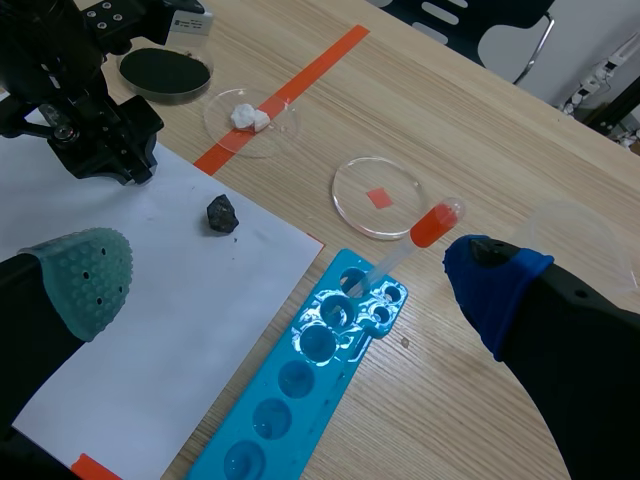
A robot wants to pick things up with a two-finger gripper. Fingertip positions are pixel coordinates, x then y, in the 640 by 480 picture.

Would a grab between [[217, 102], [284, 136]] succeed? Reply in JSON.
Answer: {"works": true}

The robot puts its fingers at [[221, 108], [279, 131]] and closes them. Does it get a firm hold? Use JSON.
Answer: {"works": true}

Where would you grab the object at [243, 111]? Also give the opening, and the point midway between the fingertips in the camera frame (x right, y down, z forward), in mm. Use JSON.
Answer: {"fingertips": [[221, 97], [274, 145]], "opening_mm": 76, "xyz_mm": [-76, -112, 373]}

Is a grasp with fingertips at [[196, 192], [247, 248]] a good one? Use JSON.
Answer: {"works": true}

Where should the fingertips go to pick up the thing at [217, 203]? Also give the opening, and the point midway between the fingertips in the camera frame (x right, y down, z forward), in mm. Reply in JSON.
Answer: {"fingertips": [[193, 217], [252, 220]], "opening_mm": 46, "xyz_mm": [-82, -15, 313]}

